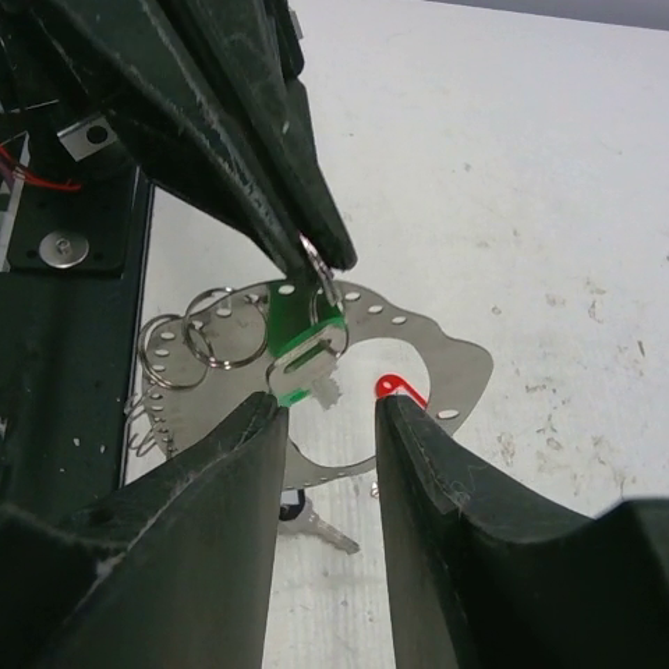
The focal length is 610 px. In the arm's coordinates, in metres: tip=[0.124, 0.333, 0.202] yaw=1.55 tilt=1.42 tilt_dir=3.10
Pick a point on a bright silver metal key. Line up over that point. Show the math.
Bright silver metal key: pixel (310, 526)
Spot straight below the gripper: (273, 561)
Gap right in the image ≈ 0.019 m
Gap up in the image ≈ 0.019 m
Image right, in the arm's axes = (cos(yaw), sin(yaw)) = (cos(1.55), sin(1.55)) = (0.021, 1.000)
Image up, in the arm's axes = (-sin(yaw), cos(yaw)) = (-1.000, 0.021)
Move = gap right × image right + gap up × image up = 0.019 × (0.021, 1.000) + 0.019 × (-1.000, 0.021) = (-0.019, 0.019) m
New position = tip + move = (0.124, 0.333) + (-0.019, 0.019) = (0.105, 0.352) m
Distance to move = √((-0.019)² + 0.019²) = 0.027 m
Lined up already (within 0.02 m)? 0.027 ≥ 0.02, so no
